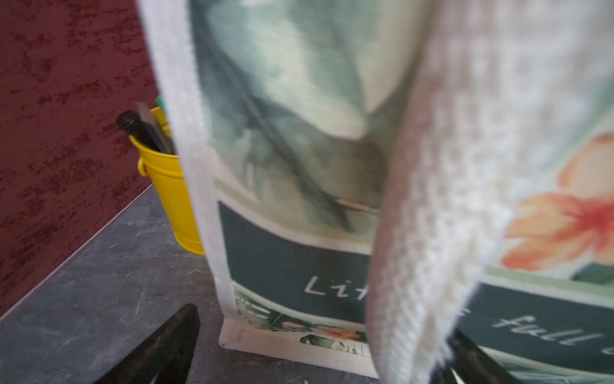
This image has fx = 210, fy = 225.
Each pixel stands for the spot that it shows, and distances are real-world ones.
The distance from the spot at column 88, row 317 to the spot at column 549, row 275 is 0.297 m.
In this photo, of the spot at column 230, row 339 and the spot at column 549, row 275, the more distant one is the spot at column 230, row 339.
The z-distance from the camera to the spot at column 128, row 88 is 0.280 m.
Of the spot at column 55, row 168 and the spot at column 163, row 137, the camera is farther from the spot at column 55, row 168.
The spot at column 210, row 326 lies at roughly 0.182 m from the camera.
Along the camera's viewing axis, the spot at column 88, row 317 is 0.175 m out.
